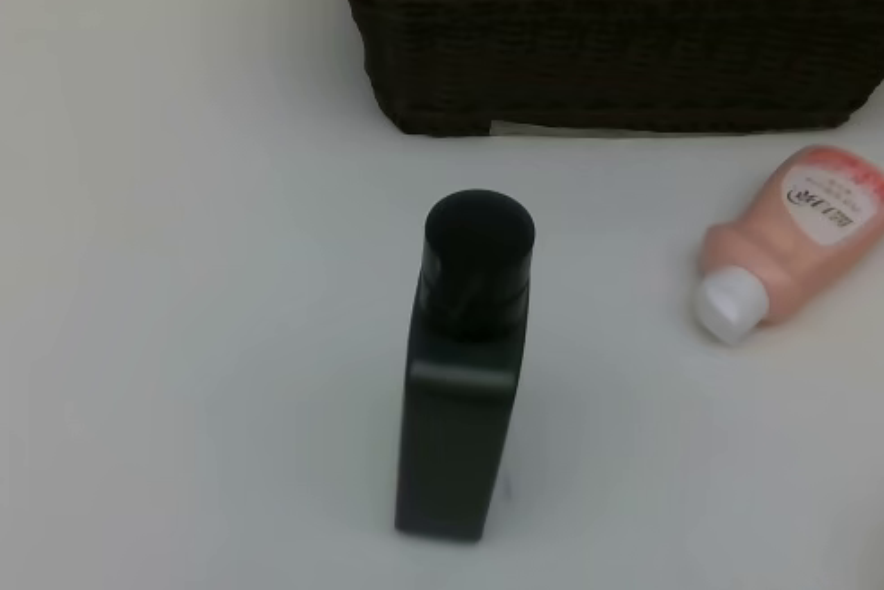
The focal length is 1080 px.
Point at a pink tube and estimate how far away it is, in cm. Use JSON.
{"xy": [800, 237], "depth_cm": 46.2}
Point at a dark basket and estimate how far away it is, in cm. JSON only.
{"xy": [623, 49], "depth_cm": 48.3}
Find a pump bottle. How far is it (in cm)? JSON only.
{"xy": [465, 373], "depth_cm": 31.6}
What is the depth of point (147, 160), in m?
0.512
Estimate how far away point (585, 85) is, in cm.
50.3
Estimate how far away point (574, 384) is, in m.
0.449
